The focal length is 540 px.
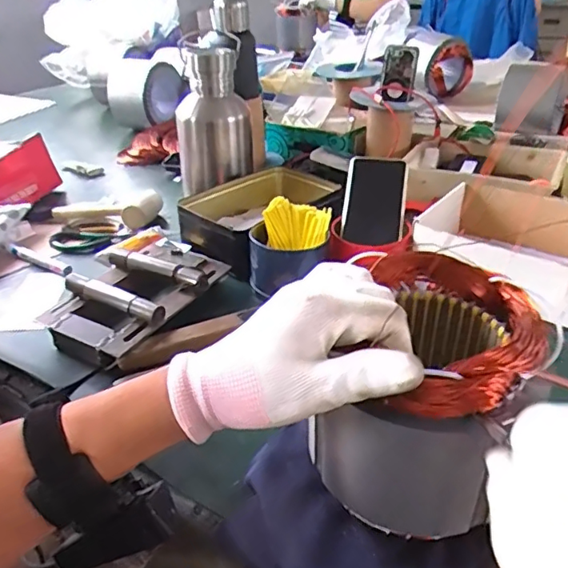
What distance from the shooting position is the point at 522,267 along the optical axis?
59.6cm

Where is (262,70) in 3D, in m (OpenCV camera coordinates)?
(-0.061, -0.590, 1.486)

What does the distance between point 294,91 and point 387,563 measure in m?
1.049

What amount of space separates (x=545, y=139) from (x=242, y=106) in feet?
1.908

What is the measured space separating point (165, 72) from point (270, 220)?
747mm

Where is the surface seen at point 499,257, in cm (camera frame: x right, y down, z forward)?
(24.1, -3.0, 60.1)

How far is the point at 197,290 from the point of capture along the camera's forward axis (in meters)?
0.643

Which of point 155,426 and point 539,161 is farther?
point 539,161

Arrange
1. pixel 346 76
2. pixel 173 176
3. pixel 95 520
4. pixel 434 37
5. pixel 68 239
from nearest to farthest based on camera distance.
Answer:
pixel 95 520, pixel 68 239, pixel 173 176, pixel 346 76, pixel 434 37

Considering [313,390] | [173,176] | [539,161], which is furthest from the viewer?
[173,176]

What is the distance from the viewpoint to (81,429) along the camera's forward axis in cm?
29.9

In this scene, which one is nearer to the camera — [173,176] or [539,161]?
[539,161]

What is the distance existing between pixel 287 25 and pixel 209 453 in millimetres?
1905

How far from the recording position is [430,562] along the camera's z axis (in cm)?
36.6

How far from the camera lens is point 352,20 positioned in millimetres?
2112

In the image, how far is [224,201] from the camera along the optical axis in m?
0.852

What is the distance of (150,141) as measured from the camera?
1.157m

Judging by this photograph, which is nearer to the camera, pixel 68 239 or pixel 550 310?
pixel 550 310

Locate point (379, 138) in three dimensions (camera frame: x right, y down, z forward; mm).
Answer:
(173, -263, 974)

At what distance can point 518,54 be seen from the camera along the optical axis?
5.315ft

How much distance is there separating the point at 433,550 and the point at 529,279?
342 mm

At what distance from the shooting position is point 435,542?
37.5 cm

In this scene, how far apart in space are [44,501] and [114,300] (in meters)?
0.344
